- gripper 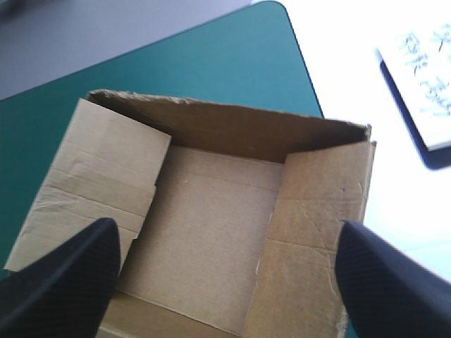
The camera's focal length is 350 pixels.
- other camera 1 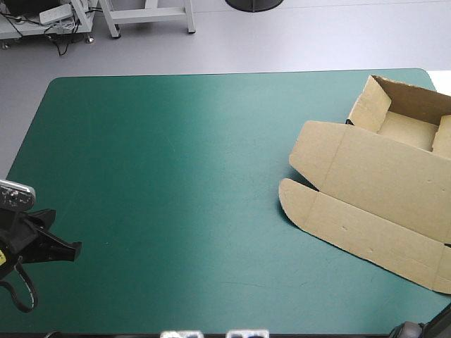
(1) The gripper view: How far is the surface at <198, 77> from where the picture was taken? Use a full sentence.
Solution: Measured from the camera, the surface at <198, 77> is 0.474 m away.
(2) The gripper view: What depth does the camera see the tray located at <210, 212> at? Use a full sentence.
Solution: From the look of it, the tray located at <210, 212> is 0.396 m from the camera.
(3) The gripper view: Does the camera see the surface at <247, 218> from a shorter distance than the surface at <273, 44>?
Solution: yes
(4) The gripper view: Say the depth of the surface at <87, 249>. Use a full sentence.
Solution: The surface at <87, 249> is at a depth of 0.096 m.
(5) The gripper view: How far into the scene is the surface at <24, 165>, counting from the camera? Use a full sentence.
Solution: Looking through the camera, the surface at <24, 165> is about 0.515 m away.
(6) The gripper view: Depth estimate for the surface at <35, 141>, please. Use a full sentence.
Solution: Looking through the camera, the surface at <35, 141> is about 0.526 m away.
